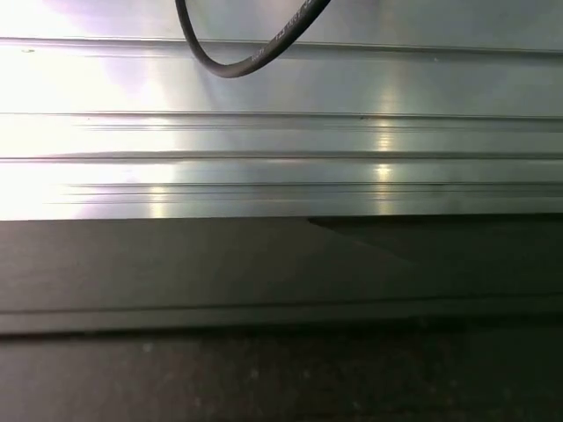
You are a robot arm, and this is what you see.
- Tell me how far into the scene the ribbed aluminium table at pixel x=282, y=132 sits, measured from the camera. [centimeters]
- Roughly 22.2 centimeters.
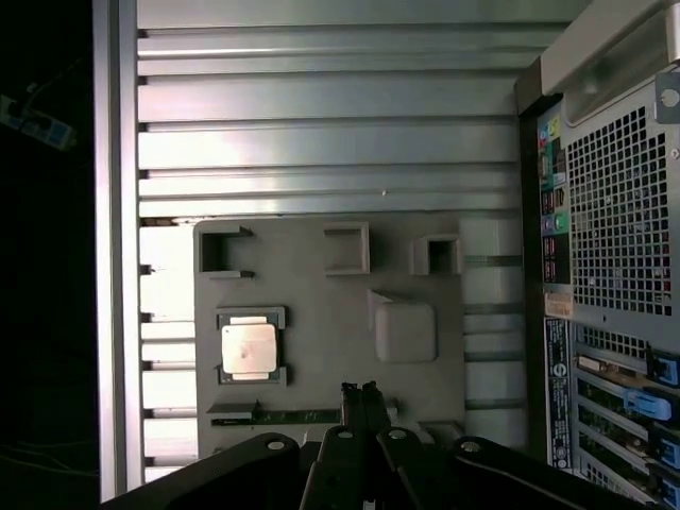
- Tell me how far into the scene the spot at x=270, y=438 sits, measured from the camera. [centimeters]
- Roughly 11.4 centimeters.
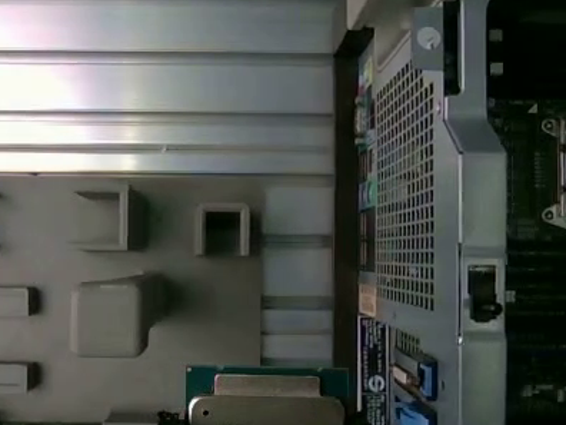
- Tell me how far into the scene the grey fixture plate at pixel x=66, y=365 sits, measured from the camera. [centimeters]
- Roughly 34.3 centimeters.
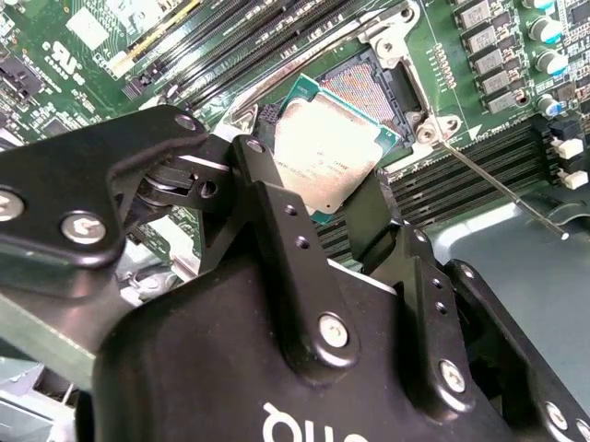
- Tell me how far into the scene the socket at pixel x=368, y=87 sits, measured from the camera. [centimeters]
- Roughly 16.3 centimeters.
